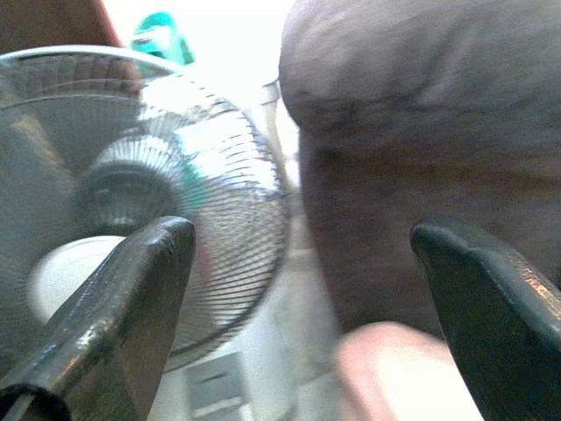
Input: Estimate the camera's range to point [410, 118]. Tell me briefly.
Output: The camera is 18.6 cm from point [410, 118].
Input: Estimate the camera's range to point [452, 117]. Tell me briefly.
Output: The camera is 18.2 cm from point [452, 117].
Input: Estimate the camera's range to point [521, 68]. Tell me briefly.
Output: The camera is 17.2 cm from point [521, 68].
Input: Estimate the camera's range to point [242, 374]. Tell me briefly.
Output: The camera is 59.0 cm from point [242, 374].
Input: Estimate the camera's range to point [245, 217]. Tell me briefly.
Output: The camera is 35.8 cm from point [245, 217].
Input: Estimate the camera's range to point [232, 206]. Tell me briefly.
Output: The camera is 35.5 cm from point [232, 206].
